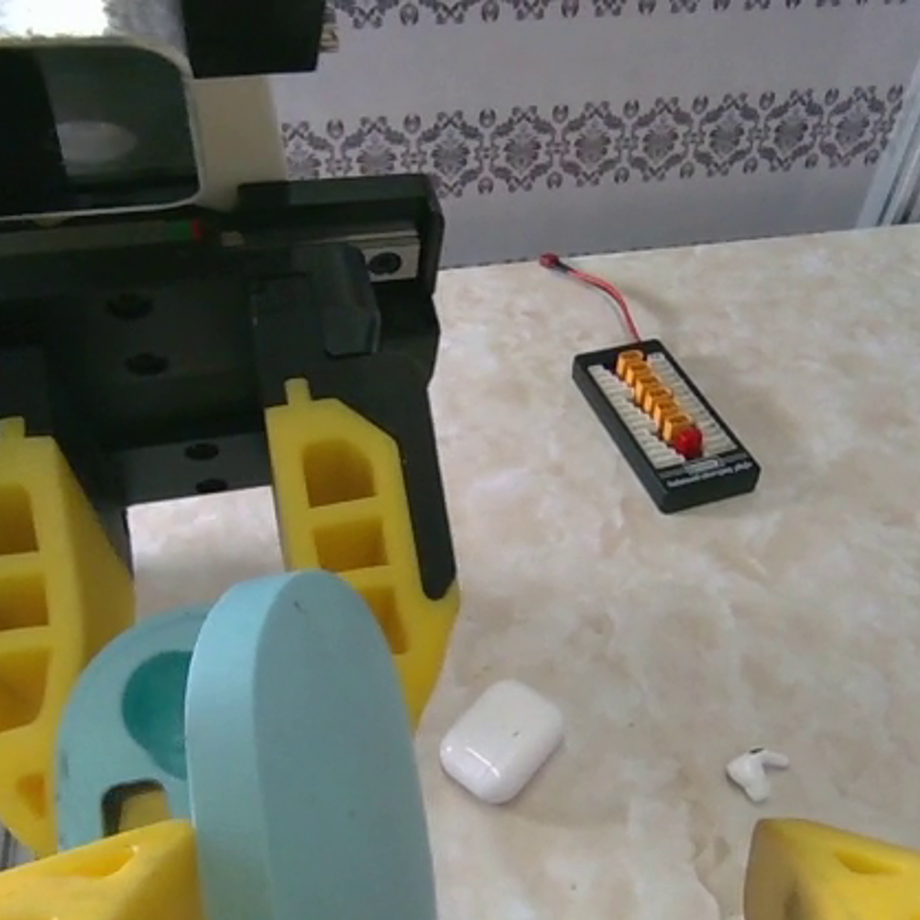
Does reaching the small white pebble-shaped case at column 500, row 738 mean moving the hand left or right? Answer in a sentence.
Answer: It's right for the small white pebble-shaped case.
With 0.5 m more along my pointing direction, would I still be short of the small white pebble-shaped case? Reply YES or NO.
Answer: NO
